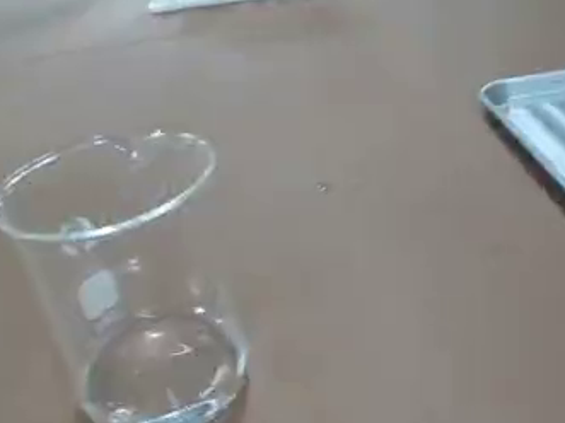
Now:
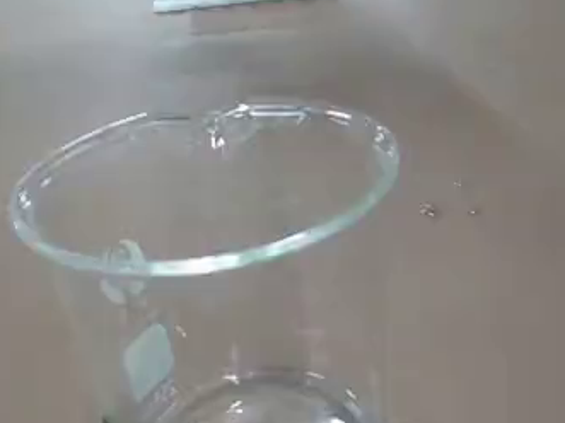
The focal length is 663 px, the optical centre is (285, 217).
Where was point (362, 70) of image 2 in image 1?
[312, 69]
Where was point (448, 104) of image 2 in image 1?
[371, 99]
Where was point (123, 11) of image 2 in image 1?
[123, 10]
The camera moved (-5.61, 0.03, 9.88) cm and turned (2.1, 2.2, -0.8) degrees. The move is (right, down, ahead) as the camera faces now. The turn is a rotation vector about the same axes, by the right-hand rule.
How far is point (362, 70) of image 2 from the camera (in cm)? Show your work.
Same point in image 1: (312, 69)
Lens distortion: small
Without the rotation = (312, 69) rotated by (-2.1, -2.2, 0.8) degrees = (288, 95)
Shift in x = 288 − 362 = -74 px
Pixels from centre = 288 − 285 = 3 px
Depth = (focal length × move right − pixels from centre × move ahead) / shift = (663 × (-5.61) − 3 × 9.88) / (-74) = (-3719.43 − 29.64) / (-74) = -3749.07 / (-74) = 50.7 cm
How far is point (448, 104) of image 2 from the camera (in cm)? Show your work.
Same point in image 1: (371, 99)
Lens distortion: small
Without the rotation = (371, 99) rotated by (-2.1, -2.2, 0.8) degrees = (346, 125)
Shift in x = 346 − 448 = -102 px
Pixels from centre = 346 − 285 = 61 px
Depth = (focal length × move right − pixels from centre × move ahead) / shift = (663 × (-5.61) − 61 × 9.88) / (-102) = (-3719.43 − 602.68) / (-102) = -4322.11 / (-102) = 42.4 cm
